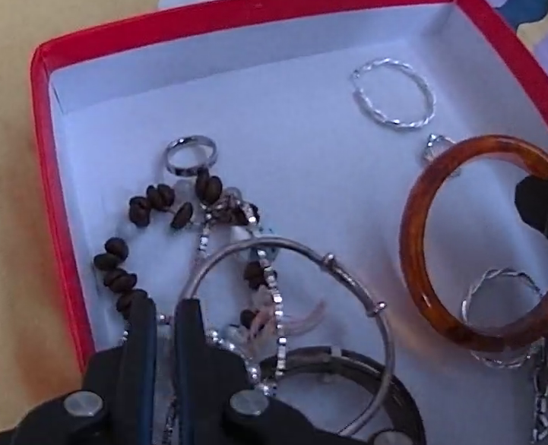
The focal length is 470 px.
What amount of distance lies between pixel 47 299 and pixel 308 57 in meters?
0.150

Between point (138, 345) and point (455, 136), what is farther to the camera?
point (455, 136)

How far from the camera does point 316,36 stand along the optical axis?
0.641 feet

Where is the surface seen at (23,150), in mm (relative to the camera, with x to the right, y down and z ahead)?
(-98, -28, 164)

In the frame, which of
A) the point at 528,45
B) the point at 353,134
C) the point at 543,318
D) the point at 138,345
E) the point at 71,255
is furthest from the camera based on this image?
the point at 528,45

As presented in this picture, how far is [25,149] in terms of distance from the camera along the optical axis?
16.5cm

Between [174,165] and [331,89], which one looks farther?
[331,89]

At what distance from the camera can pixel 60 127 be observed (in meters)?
0.159

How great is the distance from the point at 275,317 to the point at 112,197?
0.072 metres

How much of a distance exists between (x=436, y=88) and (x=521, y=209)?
0.076m

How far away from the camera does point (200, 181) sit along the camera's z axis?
0.542 ft

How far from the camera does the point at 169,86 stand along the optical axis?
18.4 cm

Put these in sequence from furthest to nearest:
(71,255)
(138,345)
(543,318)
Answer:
(543,318) > (71,255) > (138,345)

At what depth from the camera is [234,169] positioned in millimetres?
173

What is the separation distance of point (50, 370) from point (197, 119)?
10.9 centimetres

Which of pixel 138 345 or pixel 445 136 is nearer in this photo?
pixel 138 345

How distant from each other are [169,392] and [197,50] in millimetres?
128

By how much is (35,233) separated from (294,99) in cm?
11.7

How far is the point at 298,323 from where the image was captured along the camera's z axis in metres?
0.151

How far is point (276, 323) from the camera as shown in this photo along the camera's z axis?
5.77 inches

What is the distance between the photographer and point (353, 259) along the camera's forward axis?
16.5 cm

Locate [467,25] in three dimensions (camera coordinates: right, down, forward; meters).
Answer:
(0.102, -0.094, 0.207)

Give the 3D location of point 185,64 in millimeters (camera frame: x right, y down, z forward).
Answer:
(-34, -64, 179)
